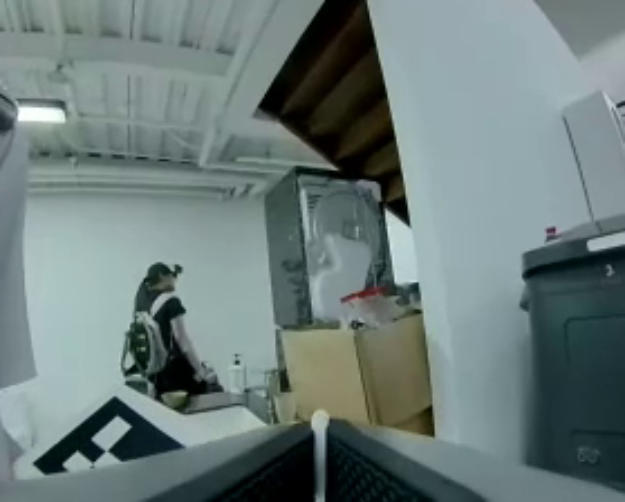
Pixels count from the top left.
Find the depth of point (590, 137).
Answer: 1.51 metres
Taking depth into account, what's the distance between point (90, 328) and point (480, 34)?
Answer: 3.76 metres
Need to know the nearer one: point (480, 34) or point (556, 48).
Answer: point (480, 34)
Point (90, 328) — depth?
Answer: 2.92 metres
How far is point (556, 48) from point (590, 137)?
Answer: 1.26 metres
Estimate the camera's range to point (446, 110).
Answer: 1.05 metres
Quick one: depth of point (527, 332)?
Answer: 1.00 metres
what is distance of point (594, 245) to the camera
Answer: 0.56 metres
